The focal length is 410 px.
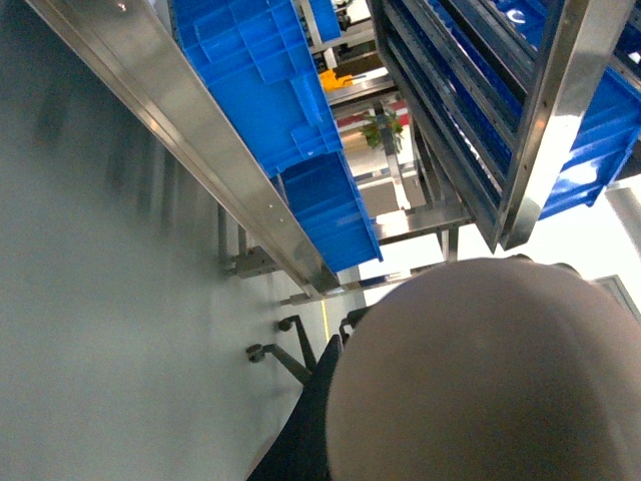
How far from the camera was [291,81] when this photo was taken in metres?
0.627

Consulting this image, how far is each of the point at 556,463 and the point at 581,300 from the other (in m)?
0.032

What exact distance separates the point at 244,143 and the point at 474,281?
0.666m

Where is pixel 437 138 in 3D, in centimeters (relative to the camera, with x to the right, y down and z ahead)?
(36.2, -38.3, 135.8)

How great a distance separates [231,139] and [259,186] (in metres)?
0.127

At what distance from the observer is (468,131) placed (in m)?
1.083

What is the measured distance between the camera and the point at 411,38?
1278 millimetres

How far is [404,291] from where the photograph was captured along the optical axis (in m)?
0.094

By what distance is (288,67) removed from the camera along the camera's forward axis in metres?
0.604

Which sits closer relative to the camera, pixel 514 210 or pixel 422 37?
pixel 514 210

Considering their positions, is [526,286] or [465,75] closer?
[526,286]

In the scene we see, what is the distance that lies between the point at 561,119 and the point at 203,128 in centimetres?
60.0

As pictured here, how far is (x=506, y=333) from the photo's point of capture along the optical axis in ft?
0.258

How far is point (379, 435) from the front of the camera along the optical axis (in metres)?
0.078

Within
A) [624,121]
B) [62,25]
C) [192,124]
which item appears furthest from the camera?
[624,121]

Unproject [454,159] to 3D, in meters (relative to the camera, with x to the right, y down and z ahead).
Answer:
(0.401, -0.297, 1.299)

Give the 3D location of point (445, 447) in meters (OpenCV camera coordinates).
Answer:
(0.021, 0.036, 0.072)

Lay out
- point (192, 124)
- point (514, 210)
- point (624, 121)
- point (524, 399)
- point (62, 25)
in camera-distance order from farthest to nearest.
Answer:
1. point (514, 210)
2. point (624, 121)
3. point (192, 124)
4. point (62, 25)
5. point (524, 399)

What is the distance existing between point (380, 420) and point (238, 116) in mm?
652

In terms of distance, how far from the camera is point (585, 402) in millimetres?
71

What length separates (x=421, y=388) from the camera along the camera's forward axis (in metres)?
0.078

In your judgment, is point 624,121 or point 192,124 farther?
point 624,121

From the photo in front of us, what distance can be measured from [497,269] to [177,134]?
0.611 meters
